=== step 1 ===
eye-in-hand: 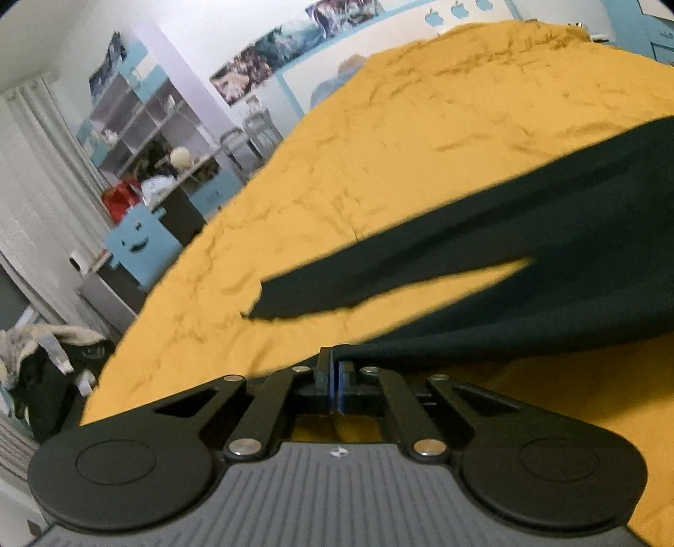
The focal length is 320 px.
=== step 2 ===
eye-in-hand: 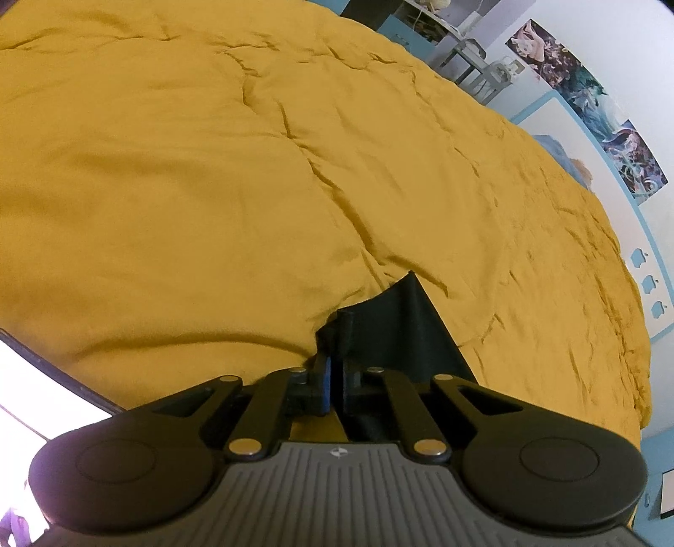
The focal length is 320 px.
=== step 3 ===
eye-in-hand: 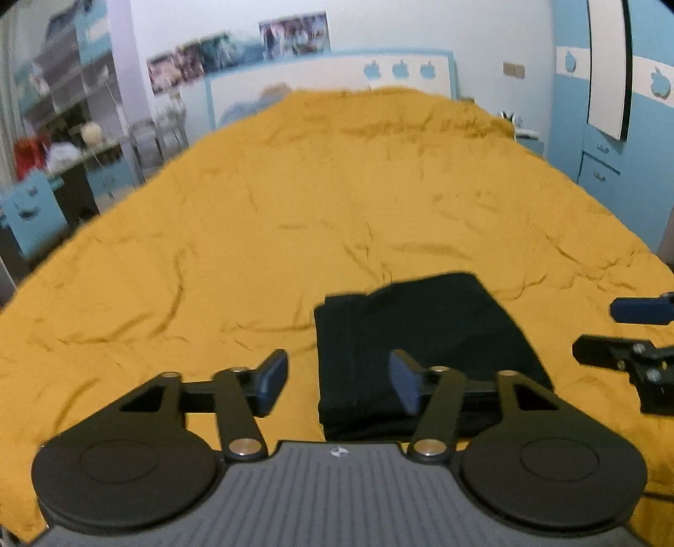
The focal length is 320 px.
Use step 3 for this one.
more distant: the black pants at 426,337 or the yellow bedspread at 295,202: The yellow bedspread.
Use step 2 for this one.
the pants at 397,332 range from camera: 17 cm.
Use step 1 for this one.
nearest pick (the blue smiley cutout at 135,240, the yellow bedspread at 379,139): The yellow bedspread.
